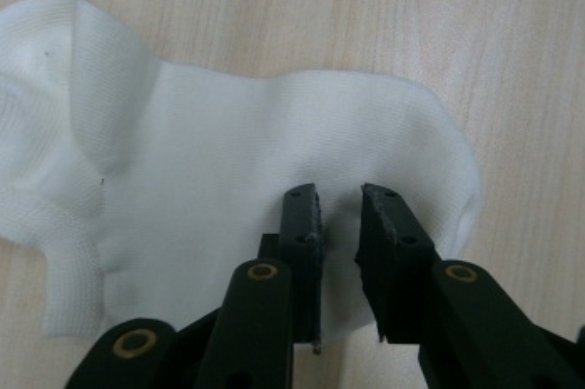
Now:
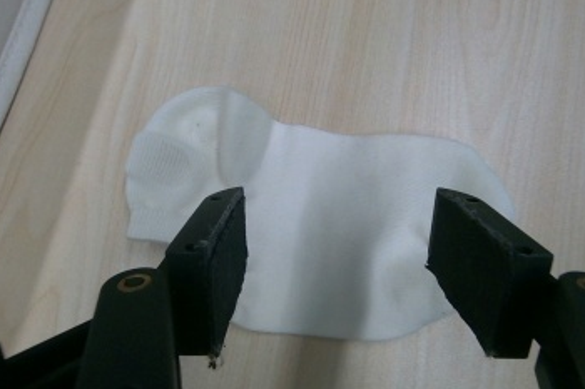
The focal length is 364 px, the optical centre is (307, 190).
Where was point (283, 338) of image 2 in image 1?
hidden
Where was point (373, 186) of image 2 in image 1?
[288, 144]
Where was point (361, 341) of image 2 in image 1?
hidden
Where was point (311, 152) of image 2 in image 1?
[203, 97]
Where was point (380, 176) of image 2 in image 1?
[298, 131]
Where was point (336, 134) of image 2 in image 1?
[238, 72]
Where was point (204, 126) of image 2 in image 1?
[44, 56]
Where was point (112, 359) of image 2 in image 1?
on the gripper
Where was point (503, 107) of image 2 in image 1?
[466, 39]
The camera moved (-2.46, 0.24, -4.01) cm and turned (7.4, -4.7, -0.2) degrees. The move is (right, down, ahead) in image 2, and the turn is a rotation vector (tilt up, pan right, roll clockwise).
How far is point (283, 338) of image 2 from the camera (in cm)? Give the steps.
In image 1: hidden, so can't triangulate
Depth by eye ≈ 14.6 cm
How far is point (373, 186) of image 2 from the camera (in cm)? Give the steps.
In image 1: (288, 144)
Lens distortion: small
Without the rotation = (288, 144) rotated by (-7.4, 4.7, 0.2) degrees = (318, 191)
Disparity in x = 318 - 373 = -55 px
Pixels from centre = 318 - 307 = 11 px
Depth = (focal length * move right - pixels from centre * move ahead) / disparity = (364 * (-2.46) - 11 * (-4.01)) / (-55) = (-895.44 - (-44.11)) / (-55) = -851.33 / (-55) = 15.5 cm
